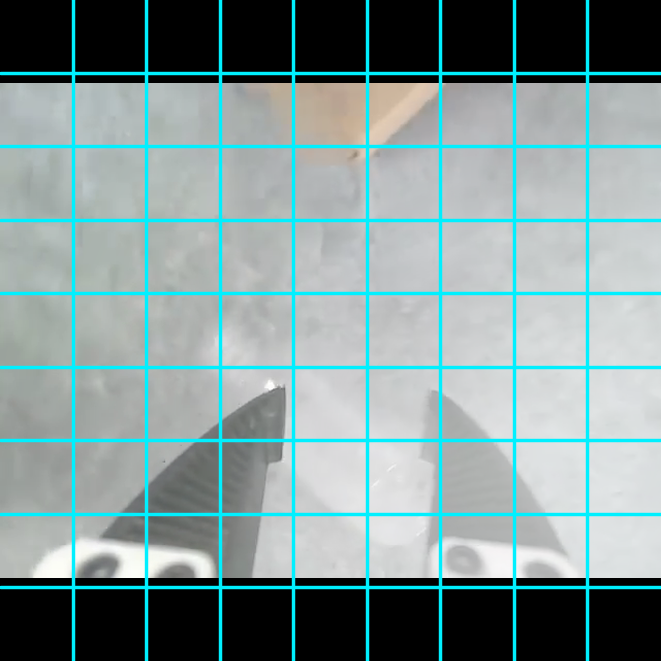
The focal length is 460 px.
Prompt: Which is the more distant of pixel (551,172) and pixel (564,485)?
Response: Pixel (564,485).

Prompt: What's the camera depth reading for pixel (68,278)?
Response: 16.7 cm.

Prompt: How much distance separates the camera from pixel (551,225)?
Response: 19.9 cm.

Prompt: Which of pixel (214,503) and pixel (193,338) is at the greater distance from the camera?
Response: Pixel (193,338).

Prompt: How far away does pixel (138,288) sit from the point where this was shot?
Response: 17.3 cm.

